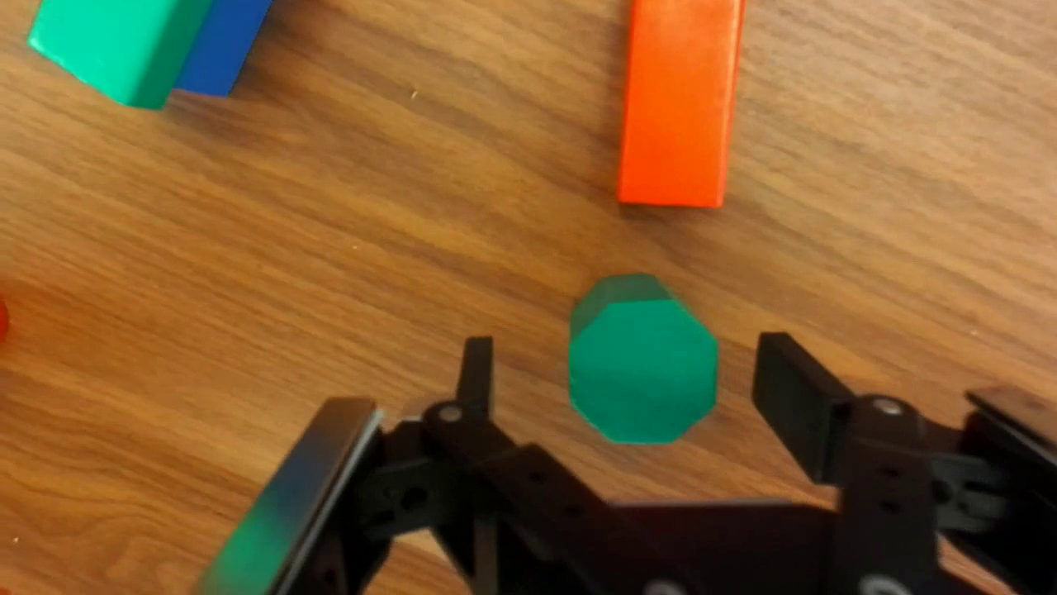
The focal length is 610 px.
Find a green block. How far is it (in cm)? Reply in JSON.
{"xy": [644, 349], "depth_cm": 15.1}
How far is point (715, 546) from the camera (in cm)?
8.6
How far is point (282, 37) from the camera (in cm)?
19.7
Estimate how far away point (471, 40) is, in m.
0.192
